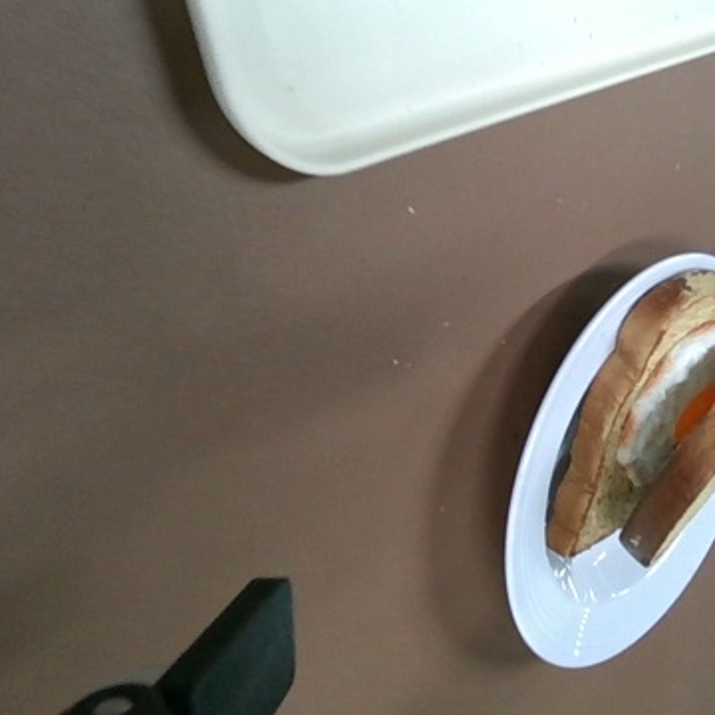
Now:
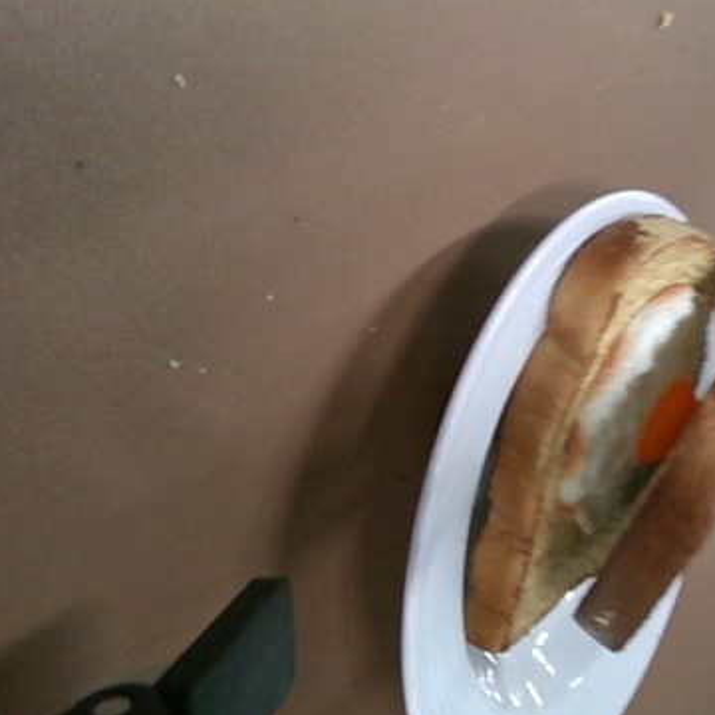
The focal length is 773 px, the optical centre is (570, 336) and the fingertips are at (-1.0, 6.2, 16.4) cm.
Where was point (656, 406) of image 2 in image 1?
[688, 405]
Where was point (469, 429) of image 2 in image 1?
[558, 409]
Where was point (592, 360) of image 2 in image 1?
[643, 372]
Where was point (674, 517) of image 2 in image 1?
[680, 479]
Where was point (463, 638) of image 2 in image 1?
[545, 543]
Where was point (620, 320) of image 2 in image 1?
[665, 347]
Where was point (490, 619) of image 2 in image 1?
[564, 533]
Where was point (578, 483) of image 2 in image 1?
[630, 451]
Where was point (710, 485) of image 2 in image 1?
[704, 462]
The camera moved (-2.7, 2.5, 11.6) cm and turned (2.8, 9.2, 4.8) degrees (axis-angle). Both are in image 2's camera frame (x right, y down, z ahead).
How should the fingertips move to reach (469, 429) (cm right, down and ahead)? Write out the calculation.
Match in image 1: (558, 409)
Lens distortion: small
Corrected for the turn = (558, 409) rotated by (-2.8, -9.2, -4.8) degrees = (440, 455)
Shift in x = 440 − 469 = -29 px
Pixels from centre = 440 − 570 = -130 px
Depth = (focal length × move right − pixels from centre × move ahead) / shift = (773 × (-2.7) − (-130) × 11.6) / (-29) = (-2087.1 − (-1508)) / (-29) = -579.1 / (-29) = 20.0 cm
Right of the camera = (x − centre x) × depth / focal length = (469 − 570) × 20.0 / 773 = -2.6 cm
Down from the camera = (y − centre y) × depth / focal length = (429 − 336) × 20.0 / 773 = 2.4 cm
From the fingertips = (right, down, depth) − fingertips = (-2.6, 2.4, 20.0) − (-1.0, 6.2, 16.4) = (-1.6, -3.8, 3.6) cm
Between the fingers? no
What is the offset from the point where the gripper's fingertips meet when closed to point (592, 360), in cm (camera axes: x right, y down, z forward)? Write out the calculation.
Match in image 1: (643, 372)
Lens distortion: small
Corrected for the turn = (643, 372) rotated by (-2.8, -9.2, -4.8) degrees = (523, 409)
Shift in x = 523 − 592 = -69 px
Pixels from centre = 523 − 570 = -47 px
Depth = (focal length × move right − pixels from centre × move ahead) / shift = (773 × (-2.7) − (-47) × 11.6) / (-69) = (-2087.1 − (-545.2)) / (-69) = -1541.9 / (-69) = 22.3 cm
Right of the camera = (x − centre x) × depth / focal length = (592 − 570) × 22.3 / 773 = 0.6 cm
Down from the camera = (y − centre y) × depth / focal length = (360 − 336) × 22.3 / 773 = 0.7 cm
From the fingertips = (right, down, depth) − fingertips = (0.6, 0.7, 22.3) − (-1.0, 6.2, 16.4) = (1.6, -5.5, 5.9) cm
Between the fingers? no
